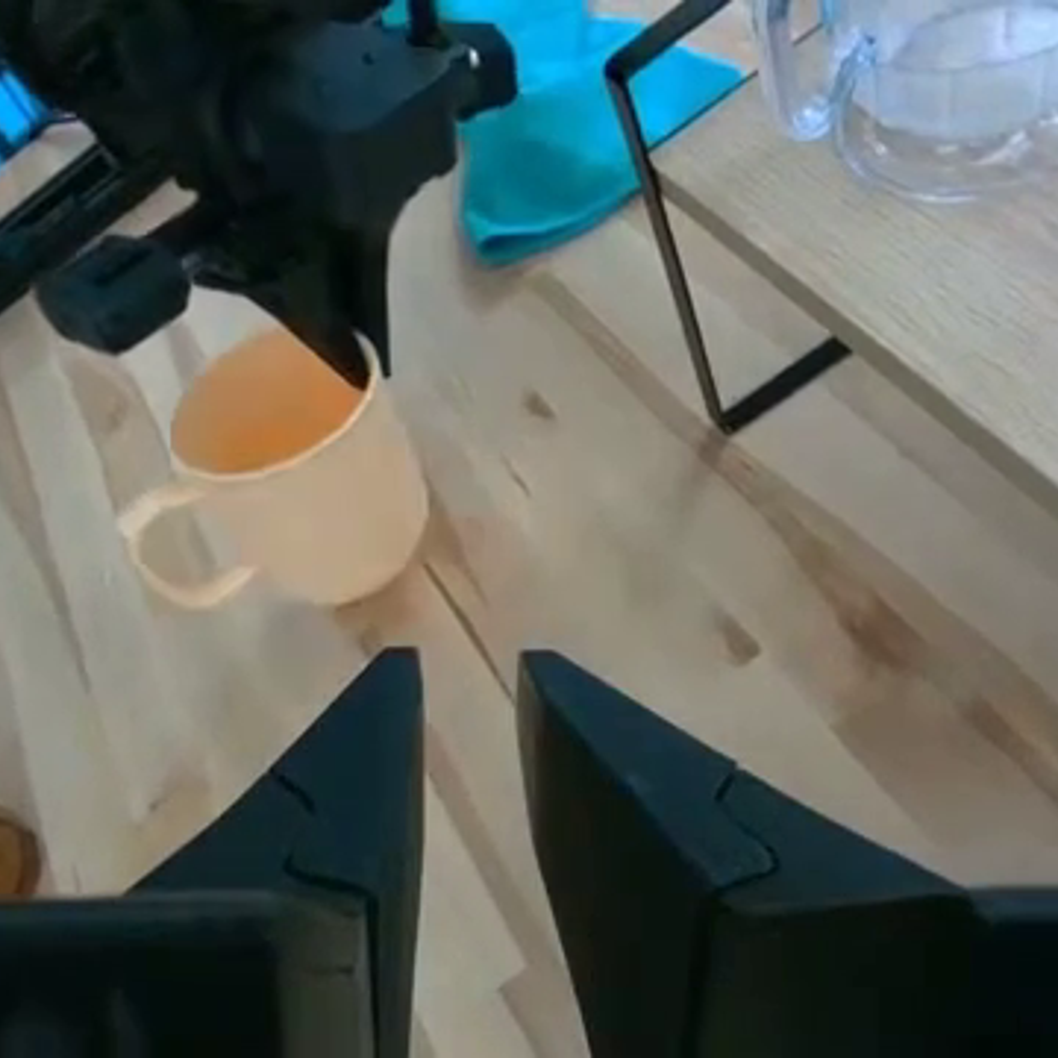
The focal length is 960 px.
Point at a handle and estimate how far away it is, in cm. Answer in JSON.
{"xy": [806, 107], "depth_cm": 21.0}
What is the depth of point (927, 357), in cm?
21.5
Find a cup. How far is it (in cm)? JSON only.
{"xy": [292, 474], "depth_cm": 34.6}
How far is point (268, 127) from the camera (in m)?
0.28
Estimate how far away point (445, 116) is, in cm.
28.2
